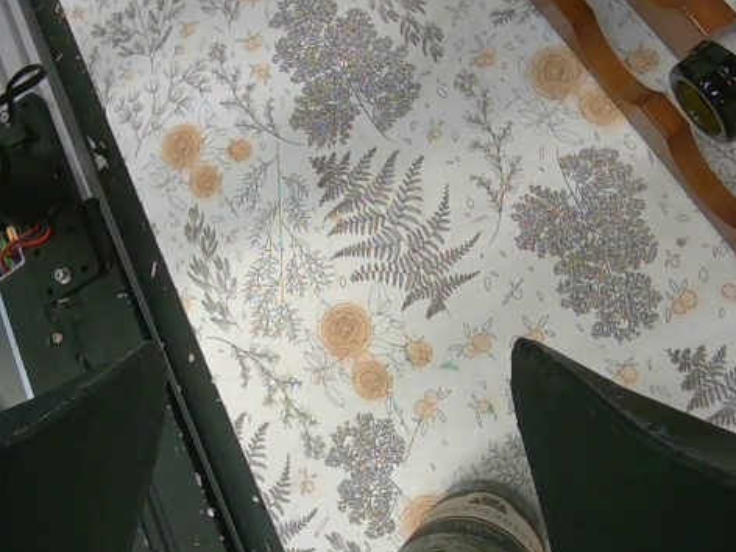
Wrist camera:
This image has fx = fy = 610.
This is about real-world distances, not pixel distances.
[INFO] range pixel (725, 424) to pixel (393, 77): 32.8 cm
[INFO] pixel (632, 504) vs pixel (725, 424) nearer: Pixel (632, 504)
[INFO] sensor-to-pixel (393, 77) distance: 47.2 cm
